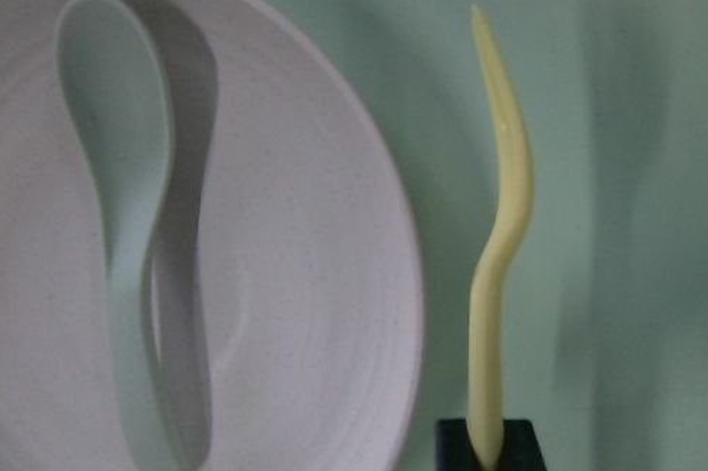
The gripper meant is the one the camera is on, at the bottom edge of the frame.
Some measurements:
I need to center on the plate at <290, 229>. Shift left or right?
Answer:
Left
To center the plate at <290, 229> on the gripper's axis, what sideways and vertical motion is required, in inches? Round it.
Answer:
Left 2 in and up 2 in
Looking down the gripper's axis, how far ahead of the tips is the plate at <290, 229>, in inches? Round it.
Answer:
2 in
